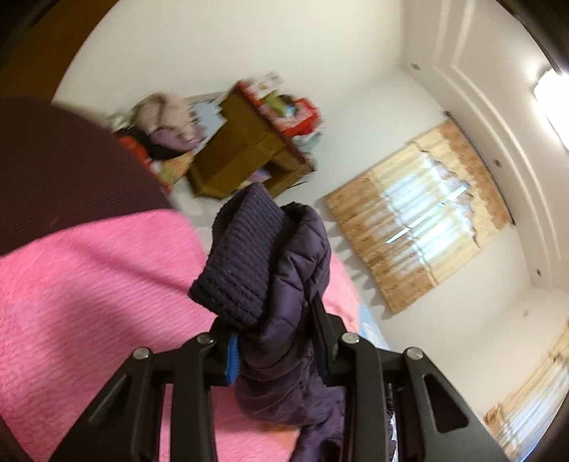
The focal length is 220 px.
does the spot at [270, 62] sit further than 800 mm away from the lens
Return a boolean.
true

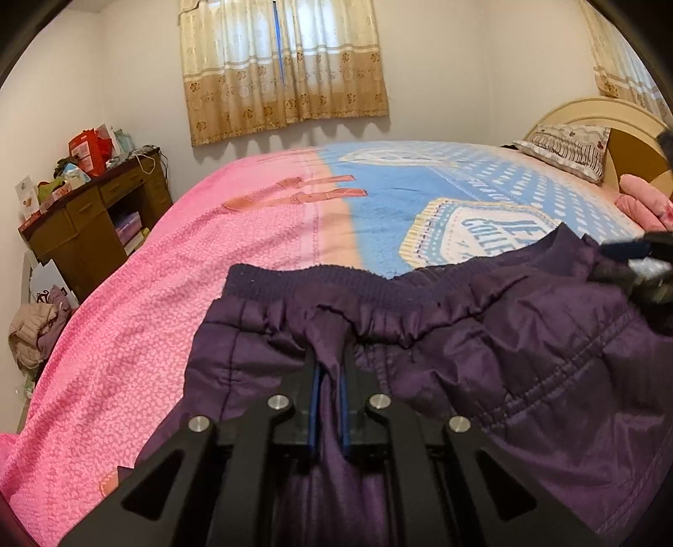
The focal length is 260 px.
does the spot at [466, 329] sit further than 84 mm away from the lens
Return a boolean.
true

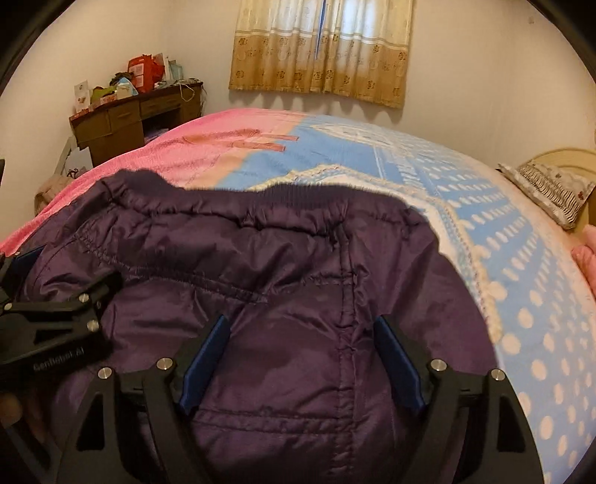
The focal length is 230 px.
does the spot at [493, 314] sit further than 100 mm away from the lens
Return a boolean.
true

